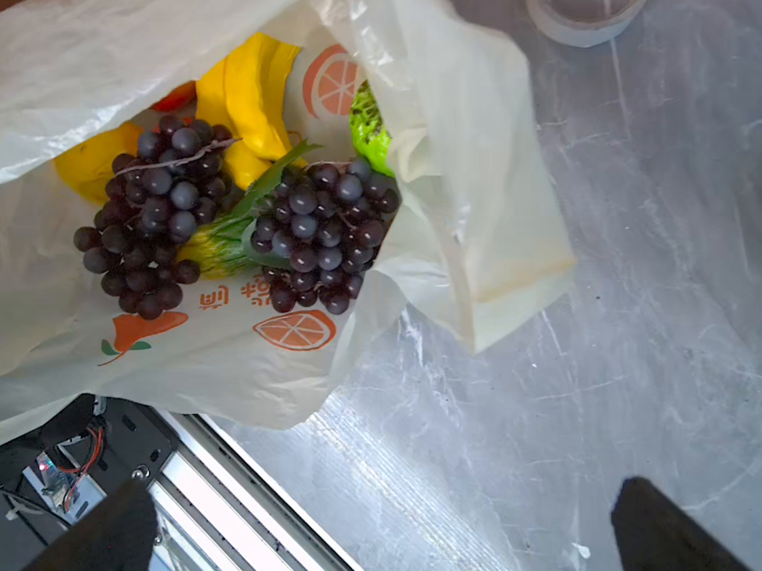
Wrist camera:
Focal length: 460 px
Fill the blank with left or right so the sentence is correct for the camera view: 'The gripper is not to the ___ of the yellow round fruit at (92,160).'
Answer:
Left
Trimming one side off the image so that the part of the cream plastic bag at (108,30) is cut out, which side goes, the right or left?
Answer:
Left
